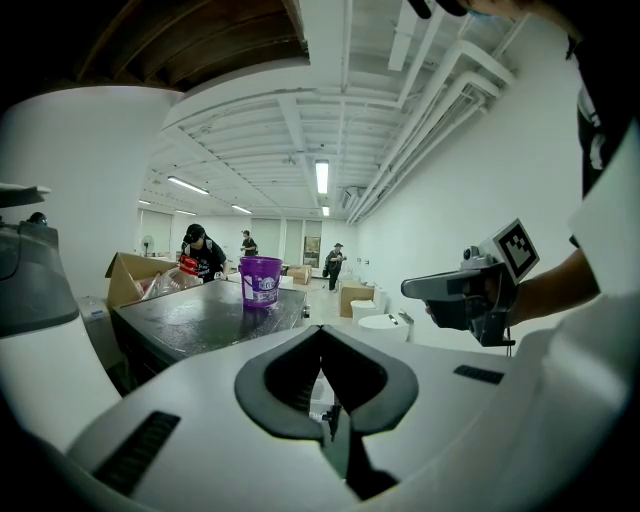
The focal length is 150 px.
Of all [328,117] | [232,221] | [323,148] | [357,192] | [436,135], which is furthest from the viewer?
[232,221]

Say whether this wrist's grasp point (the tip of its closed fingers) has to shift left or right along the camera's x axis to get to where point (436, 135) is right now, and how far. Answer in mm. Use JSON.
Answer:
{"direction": "right", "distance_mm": 1177}

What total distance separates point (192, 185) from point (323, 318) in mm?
4128

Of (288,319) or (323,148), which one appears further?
(323,148)

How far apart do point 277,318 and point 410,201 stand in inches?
95.20

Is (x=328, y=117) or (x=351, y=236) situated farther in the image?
(x=351, y=236)

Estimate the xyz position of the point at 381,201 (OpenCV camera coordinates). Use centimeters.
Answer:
(144.4, -124.0, 321.6)

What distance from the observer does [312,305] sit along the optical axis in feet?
11.302

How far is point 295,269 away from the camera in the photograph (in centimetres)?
483.7

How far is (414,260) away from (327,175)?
6.027ft

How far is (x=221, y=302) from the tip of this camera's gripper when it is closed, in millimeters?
542

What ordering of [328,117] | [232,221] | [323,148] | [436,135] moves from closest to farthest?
1. [436,135]
2. [328,117]
3. [323,148]
4. [232,221]

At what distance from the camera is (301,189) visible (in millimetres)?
3826

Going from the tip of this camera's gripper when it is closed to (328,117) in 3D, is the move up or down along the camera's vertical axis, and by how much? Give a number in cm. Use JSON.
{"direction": "up", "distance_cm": 170.0}

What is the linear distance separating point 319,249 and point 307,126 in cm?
353.2

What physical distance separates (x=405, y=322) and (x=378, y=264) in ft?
5.817

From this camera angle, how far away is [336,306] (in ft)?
11.421

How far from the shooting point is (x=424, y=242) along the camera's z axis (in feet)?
5.467

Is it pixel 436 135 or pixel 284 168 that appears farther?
pixel 284 168

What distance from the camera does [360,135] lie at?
169.3 cm

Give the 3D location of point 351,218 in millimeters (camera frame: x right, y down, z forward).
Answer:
(1028, -1155, 4587)

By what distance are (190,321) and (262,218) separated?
4797mm

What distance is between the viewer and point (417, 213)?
6.042 feet

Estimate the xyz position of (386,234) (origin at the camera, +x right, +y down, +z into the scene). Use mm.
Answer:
(1424, -439, 2998)

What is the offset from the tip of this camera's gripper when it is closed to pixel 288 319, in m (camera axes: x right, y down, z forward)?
(-0.101, 0.146, 0.334)

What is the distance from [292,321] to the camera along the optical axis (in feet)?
1.428

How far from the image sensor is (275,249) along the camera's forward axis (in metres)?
4.716
